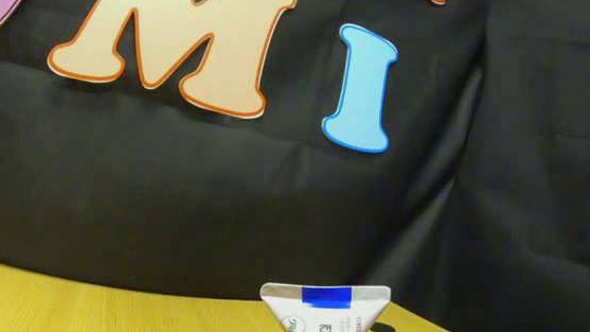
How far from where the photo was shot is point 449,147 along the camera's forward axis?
2.488ft

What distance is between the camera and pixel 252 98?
0.538 meters

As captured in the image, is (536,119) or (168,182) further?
(536,119)

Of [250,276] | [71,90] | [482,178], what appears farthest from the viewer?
[482,178]

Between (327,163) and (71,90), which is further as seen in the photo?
(327,163)

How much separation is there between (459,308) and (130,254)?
0.793 metres

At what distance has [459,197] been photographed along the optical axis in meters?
0.794

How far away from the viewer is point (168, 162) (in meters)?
0.488

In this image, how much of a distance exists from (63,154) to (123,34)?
0.711 ft

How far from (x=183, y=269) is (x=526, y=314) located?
788mm

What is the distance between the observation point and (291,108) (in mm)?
572

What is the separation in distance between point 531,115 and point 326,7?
57.7 cm

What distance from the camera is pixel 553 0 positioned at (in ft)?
2.040

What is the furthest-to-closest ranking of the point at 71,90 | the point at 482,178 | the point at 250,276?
1. the point at 482,178
2. the point at 250,276
3. the point at 71,90

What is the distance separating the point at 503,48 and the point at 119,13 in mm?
902

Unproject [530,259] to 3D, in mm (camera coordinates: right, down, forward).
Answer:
(560, 247, 640)

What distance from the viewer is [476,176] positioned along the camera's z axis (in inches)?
30.57

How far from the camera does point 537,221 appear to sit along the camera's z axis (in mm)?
665

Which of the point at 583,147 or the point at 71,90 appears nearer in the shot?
the point at 71,90

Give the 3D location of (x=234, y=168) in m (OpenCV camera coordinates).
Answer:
(-0.096, 0.003, 0.532)

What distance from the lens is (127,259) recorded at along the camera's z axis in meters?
0.474

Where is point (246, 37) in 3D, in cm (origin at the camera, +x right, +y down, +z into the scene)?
(-8.4, -23.9, 51.7)

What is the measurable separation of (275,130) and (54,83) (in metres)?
0.373
